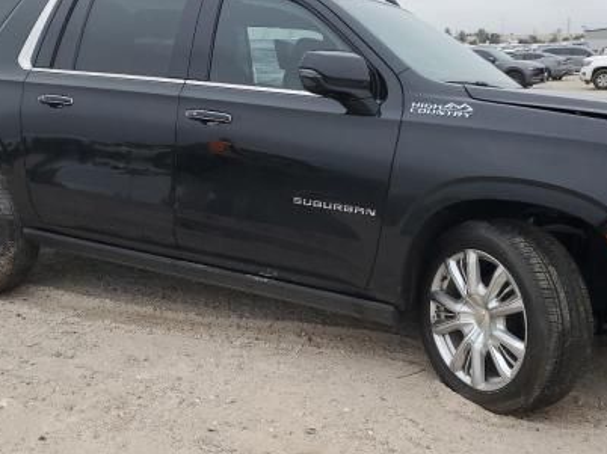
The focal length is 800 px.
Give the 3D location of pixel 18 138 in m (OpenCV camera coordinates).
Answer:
(-1.58, -0.49, 4.51)

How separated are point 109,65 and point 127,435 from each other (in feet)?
6.76

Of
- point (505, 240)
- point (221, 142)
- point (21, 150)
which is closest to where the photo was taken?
point (505, 240)

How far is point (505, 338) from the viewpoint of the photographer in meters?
3.24

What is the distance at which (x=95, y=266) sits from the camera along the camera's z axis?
18.2 feet

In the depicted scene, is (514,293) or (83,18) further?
(83,18)

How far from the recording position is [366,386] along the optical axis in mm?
3618

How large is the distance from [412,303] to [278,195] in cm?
79

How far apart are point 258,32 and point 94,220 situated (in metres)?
1.35

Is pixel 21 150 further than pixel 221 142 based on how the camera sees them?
Yes

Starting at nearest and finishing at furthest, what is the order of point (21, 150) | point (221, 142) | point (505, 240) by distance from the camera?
point (505, 240), point (221, 142), point (21, 150)

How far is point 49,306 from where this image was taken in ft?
15.4

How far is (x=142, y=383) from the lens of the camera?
3613 mm

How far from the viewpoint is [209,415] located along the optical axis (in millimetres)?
3315

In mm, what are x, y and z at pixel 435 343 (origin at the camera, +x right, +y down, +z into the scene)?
(583, 513, 3504)

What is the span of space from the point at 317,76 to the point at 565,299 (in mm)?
1377

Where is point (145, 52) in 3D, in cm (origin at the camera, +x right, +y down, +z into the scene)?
(-82, -91, 419)

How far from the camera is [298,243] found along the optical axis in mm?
3674

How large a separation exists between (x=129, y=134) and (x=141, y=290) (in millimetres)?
1270

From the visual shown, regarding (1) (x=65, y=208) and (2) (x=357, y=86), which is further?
(1) (x=65, y=208)

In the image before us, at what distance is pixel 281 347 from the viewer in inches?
159

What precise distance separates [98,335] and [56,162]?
970mm

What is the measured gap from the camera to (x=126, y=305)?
4715mm
